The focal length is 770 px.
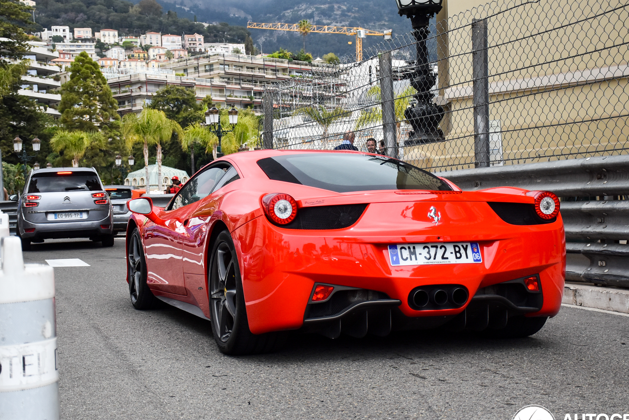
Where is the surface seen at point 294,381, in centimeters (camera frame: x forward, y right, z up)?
(383, -10, -86)

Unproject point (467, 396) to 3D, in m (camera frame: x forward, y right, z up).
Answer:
(3.44, 0.69, -0.84)

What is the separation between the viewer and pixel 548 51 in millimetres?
7546

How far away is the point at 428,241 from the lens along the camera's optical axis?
4.05m

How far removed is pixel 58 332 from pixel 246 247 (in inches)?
88.3

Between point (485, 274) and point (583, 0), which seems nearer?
point (485, 274)

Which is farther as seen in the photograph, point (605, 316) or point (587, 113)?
point (587, 113)

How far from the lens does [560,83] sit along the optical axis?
23.2 feet

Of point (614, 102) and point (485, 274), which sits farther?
point (614, 102)

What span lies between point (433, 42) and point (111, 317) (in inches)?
177

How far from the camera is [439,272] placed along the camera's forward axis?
13.2 ft

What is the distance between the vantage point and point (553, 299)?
4.44 metres

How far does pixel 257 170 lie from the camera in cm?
485

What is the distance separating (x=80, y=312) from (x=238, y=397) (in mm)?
3470

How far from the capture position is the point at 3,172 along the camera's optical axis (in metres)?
70.4

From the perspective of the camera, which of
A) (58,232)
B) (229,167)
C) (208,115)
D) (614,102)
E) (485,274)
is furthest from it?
(208,115)

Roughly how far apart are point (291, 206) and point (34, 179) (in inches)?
518

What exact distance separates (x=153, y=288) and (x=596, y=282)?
3.60 m

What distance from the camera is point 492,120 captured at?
7654mm

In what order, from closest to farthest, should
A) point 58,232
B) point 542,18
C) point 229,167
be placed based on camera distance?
point 229,167 < point 542,18 < point 58,232

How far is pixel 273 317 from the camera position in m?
4.04

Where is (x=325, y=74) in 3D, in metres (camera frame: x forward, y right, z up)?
(10.42, 0.15, 1.84)

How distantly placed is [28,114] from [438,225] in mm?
65939
